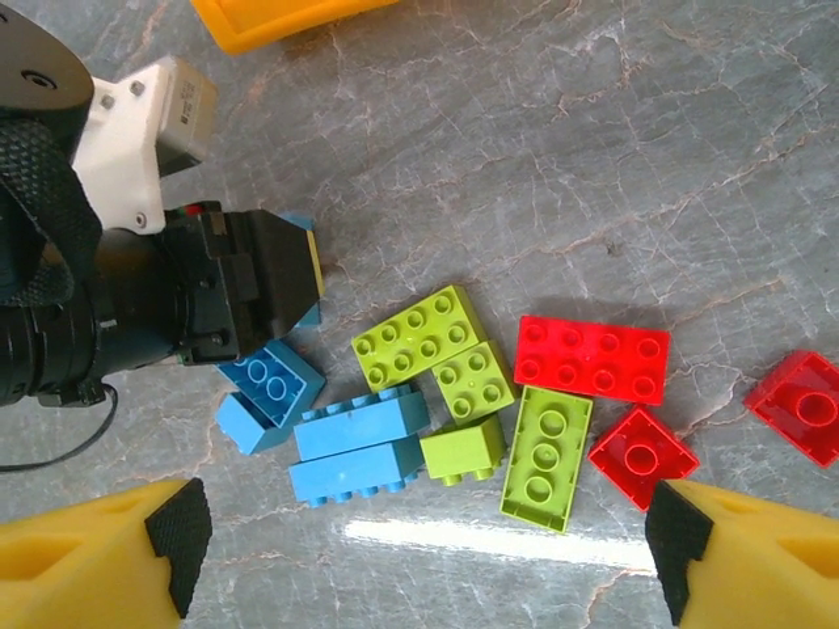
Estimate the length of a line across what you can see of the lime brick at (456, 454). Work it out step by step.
Real size ≈ 4.0 cm
Edge pixels: (426, 462), (505, 442)
Size in the image = √((505 - 426)² + (462 - 442)²) = 81 px
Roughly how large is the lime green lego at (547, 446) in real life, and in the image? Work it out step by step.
Real size ≈ 6.3 cm
Edge pixels: (532, 522), (559, 391)
Size in the image = √((559 - 532)² + (522 - 391)²) = 134 px
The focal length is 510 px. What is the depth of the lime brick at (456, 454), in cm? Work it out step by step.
Depth = focal length · real size / size in the image = 510 · 4.0 / 81 = 25.2 cm
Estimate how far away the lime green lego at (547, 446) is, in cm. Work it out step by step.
Depth = focal length · real size / size in the image = 510 · 6.3 / 134 = 24.0 cm
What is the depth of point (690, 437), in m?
0.227
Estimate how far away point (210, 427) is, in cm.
33.1
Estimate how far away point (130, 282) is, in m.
0.185
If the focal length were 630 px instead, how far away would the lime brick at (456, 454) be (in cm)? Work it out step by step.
Depth = focal length · real size / size in the image = 630 · 4.0 / 81 = 31.1 cm
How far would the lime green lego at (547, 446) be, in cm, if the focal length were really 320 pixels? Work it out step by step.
Depth = focal length · real size / size in the image = 320 · 6.3 / 134 = 15.0 cm
